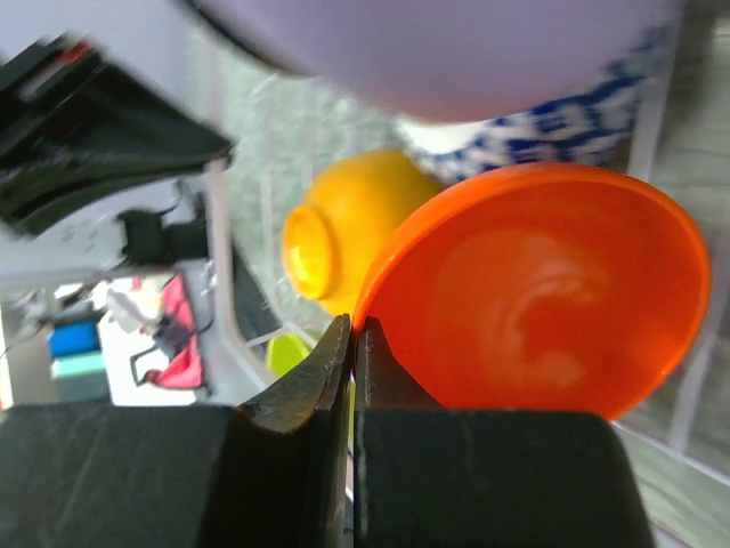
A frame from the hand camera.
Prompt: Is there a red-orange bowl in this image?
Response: yes

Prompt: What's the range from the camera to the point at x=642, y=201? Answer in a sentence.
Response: The picture puts the point at x=642, y=201 at a depth of 125 mm.

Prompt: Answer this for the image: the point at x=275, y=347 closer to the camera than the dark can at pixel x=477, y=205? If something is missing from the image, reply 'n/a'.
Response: n/a

